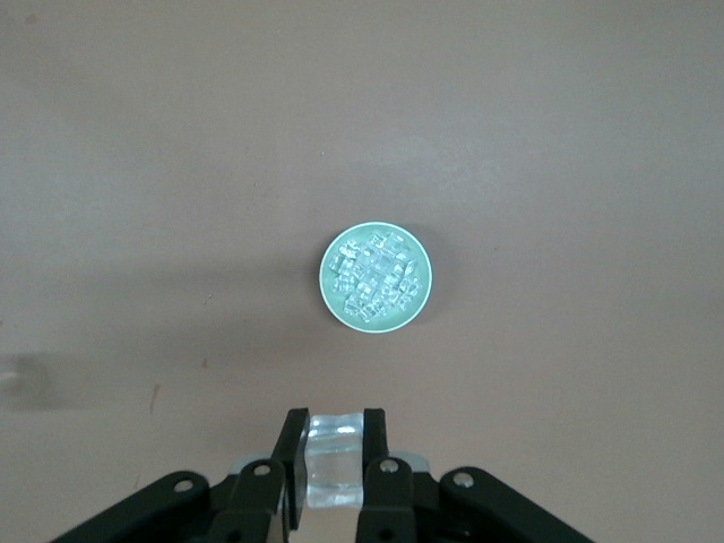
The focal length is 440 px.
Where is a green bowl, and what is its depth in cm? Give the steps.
Location: (396, 319)
Endpoints: (319, 277), (431, 277)
Size in pixels = 431 - 319 = 112 px
Physical size ~ 13.7 cm
Distance = focal length * physical size / size in pixels = 440 * 13.7 / 112 = 53.8 cm
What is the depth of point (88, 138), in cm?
55.1
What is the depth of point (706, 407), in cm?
60.4
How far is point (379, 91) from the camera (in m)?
0.542
